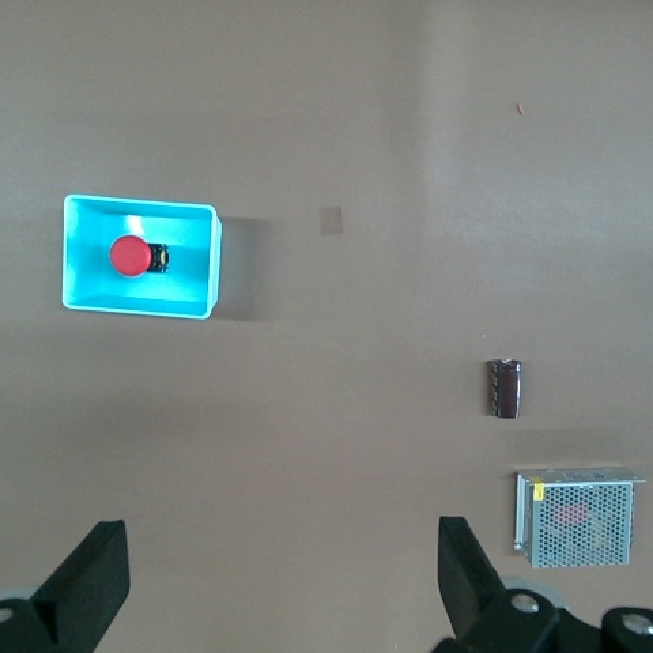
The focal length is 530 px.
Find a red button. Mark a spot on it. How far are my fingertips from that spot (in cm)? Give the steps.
Where the fingertips would meet: at (286, 531), depth ≈ 16.4 cm
Red button: at (129, 252), depth ≈ 49.9 cm
Ahead = object depth - fingertip depth = 49.9 - 16.4 = 33.5 cm
Right of the fingertips ≈ -17.0 cm
Down from the fingertips ≈ -13.8 cm
Straight-line distance = sqrt(ahead^2 + right^2 + down^2) = sqrt(33.5^2 + (-17.0)^2 + (-13.8)^2) = 40.0 cm
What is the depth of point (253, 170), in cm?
56.2
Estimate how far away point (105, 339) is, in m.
0.589
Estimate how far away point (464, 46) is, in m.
0.544
